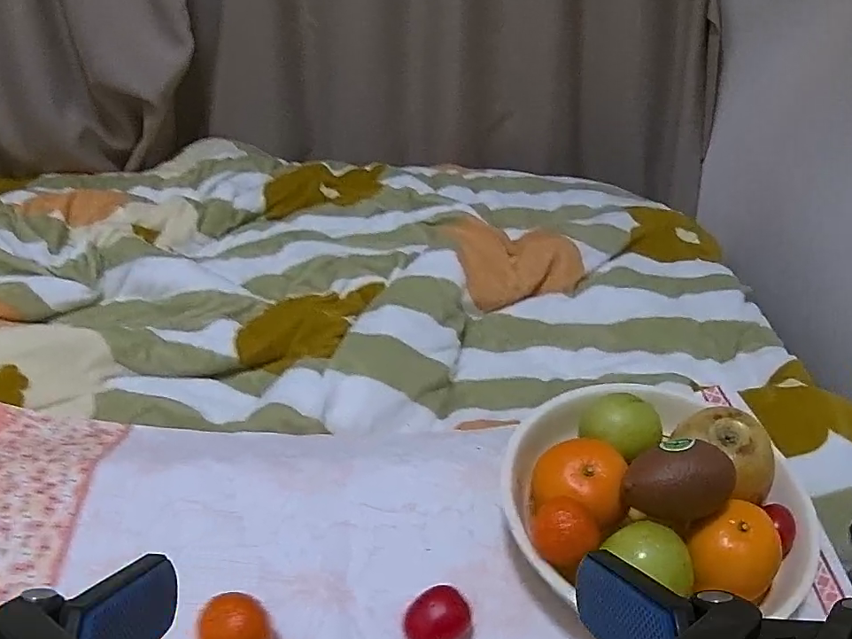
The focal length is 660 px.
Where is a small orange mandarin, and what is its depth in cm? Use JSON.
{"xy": [236, 630], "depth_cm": 29.5}
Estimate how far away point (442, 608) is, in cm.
31.2
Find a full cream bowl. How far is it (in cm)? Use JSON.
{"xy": [519, 494], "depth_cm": 36.1}
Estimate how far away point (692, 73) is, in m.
1.15
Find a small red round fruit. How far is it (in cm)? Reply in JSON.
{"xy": [436, 618], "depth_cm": 31.0}
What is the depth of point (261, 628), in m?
0.30
